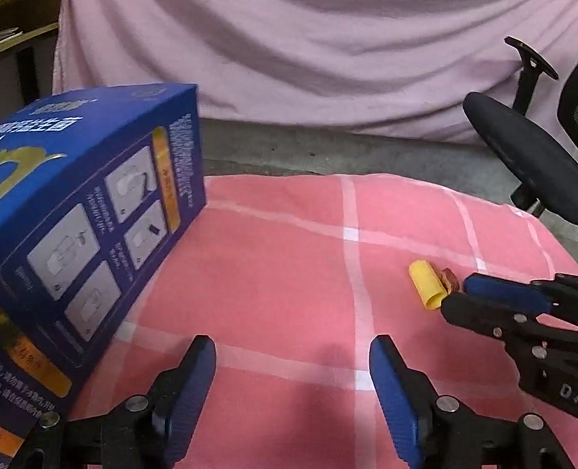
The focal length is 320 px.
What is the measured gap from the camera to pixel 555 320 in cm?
17.2

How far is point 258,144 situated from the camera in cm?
107.3

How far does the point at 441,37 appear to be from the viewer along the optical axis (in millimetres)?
711

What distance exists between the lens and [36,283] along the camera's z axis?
72 millimetres

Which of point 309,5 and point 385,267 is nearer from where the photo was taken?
point 385,267

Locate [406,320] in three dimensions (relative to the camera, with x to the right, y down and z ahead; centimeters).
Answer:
(6.2, 4.5, 15.4)

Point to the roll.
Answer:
(424,292)

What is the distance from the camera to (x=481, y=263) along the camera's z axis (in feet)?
0.675

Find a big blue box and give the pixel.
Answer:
[32, 248]

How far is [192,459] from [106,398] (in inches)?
1.61

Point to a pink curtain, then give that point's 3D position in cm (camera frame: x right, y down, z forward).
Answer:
[338, 18], at (13.2, -59.3, 70.6)

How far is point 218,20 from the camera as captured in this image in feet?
2.281

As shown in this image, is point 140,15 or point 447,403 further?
point 140,15

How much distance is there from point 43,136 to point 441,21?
98.0 centimetres

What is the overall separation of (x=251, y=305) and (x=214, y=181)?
109 millimetres

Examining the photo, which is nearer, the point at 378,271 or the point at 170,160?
the point at 170,160

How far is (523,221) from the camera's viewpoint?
0.880 feet

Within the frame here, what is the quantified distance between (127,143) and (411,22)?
91.1cm

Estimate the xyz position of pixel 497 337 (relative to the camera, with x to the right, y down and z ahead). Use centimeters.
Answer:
(9.7, 4.5, 11.7)

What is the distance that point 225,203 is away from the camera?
0.653ft
